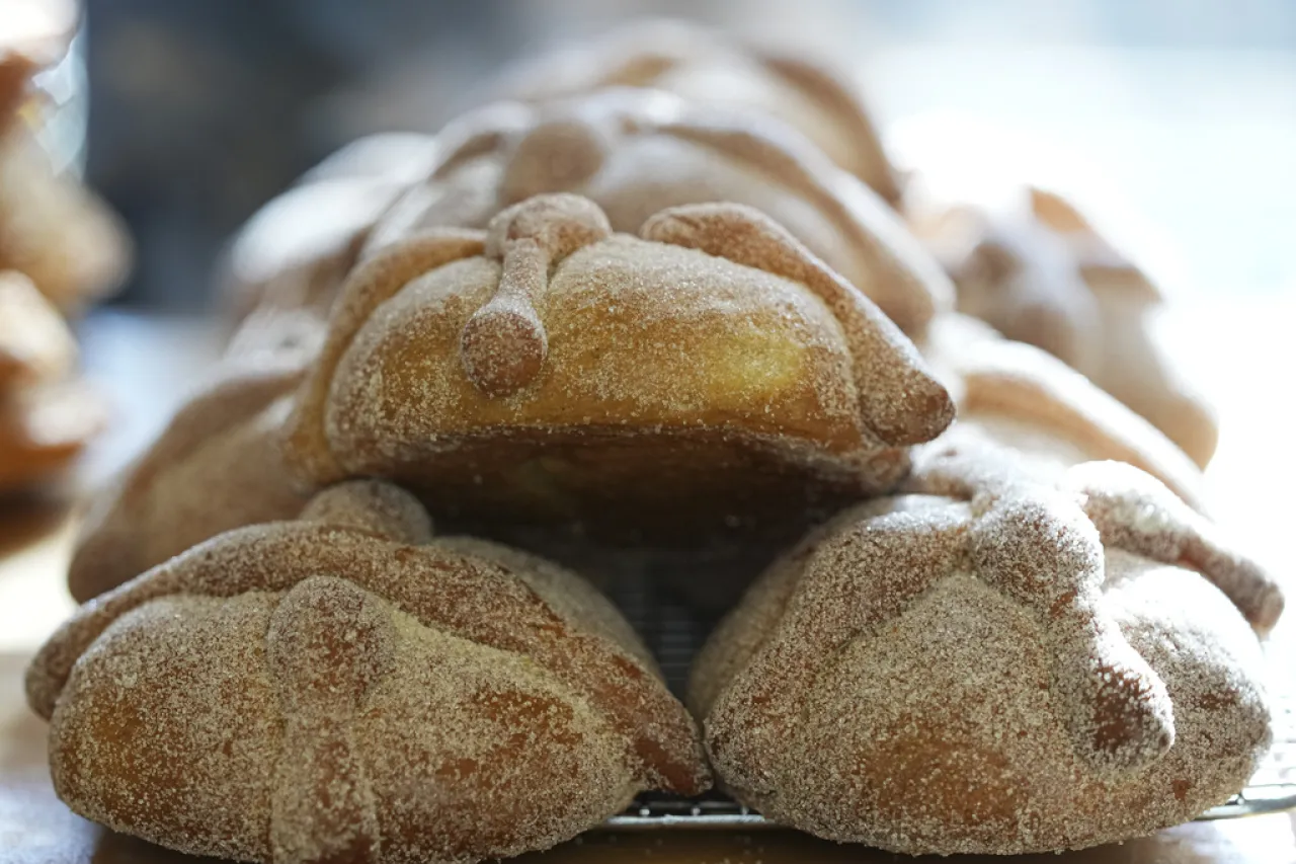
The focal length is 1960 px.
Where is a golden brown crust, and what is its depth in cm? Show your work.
Pixel: (354, 694)
Endpoints: (27, 684), (691, 720)
Span in the image = √((691 − 27)² + (720 − 684)²) = 665 px
Actual span ≈ 11.5 cm
Depth = focal length × actual span ÷ span in the image = 1960 × 11.5 ÷ 665 = 33.9 cm
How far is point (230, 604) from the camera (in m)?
0.35
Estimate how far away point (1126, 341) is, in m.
0.49
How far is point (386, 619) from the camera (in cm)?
34.0
